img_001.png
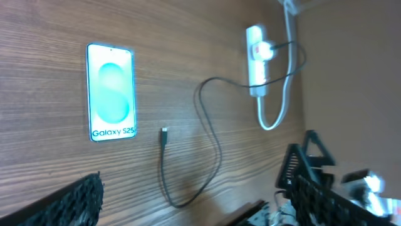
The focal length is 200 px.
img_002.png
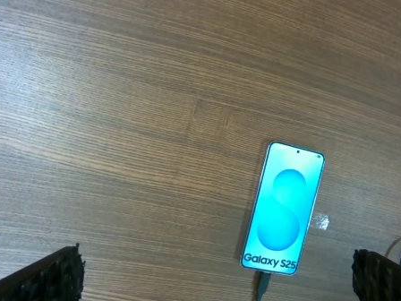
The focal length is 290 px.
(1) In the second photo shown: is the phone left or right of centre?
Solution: right
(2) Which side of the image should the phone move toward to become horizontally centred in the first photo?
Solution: right
